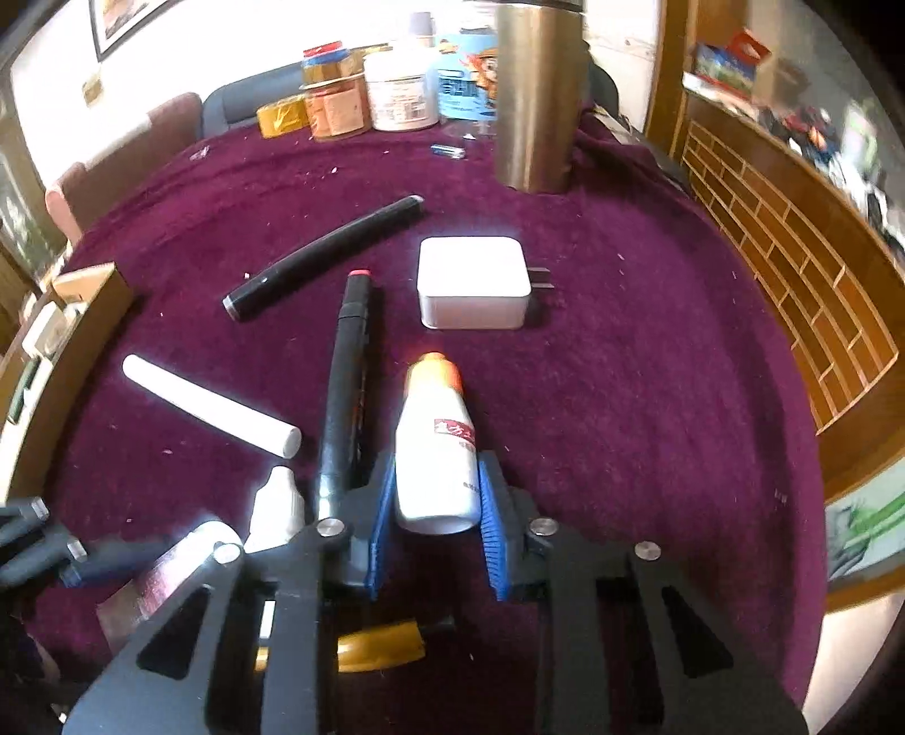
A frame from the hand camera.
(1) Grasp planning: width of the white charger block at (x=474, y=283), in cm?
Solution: 5.2 cm.
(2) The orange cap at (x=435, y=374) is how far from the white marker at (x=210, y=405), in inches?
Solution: 4.1 in.
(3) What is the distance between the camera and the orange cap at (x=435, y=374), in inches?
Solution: 5.3 in.
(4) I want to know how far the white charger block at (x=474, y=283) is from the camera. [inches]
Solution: 5.9 in.
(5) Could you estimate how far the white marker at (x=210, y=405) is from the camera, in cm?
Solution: 13.5 cm.
